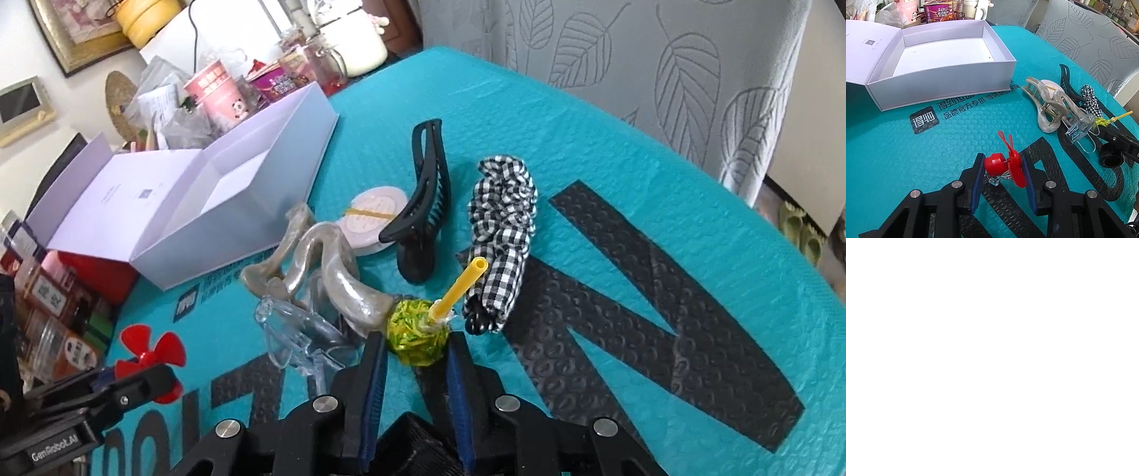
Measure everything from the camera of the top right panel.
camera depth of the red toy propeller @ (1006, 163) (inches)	4
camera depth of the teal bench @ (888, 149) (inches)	6
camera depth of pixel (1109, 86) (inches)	14
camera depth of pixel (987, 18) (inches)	29
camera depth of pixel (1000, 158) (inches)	4
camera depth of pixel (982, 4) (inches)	16
